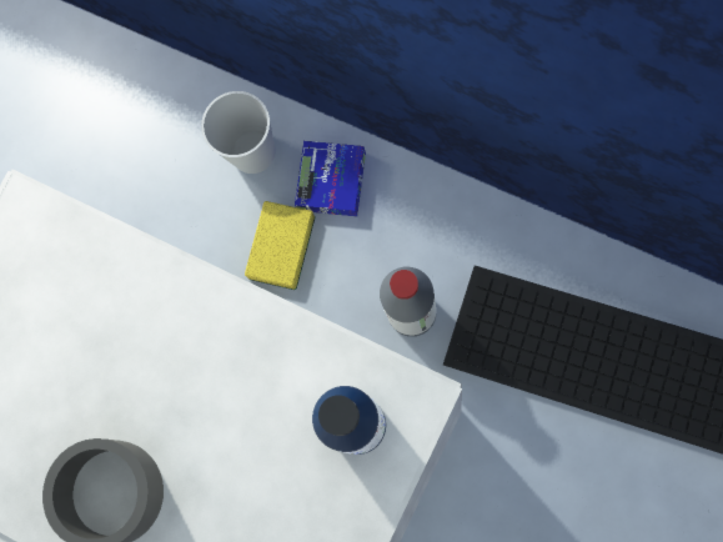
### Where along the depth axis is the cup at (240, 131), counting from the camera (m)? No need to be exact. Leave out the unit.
1.3

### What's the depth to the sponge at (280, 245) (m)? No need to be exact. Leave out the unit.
1.3

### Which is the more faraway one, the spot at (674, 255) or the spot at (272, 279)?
spot at (674, 255)

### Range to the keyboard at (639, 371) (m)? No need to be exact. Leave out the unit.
1.2

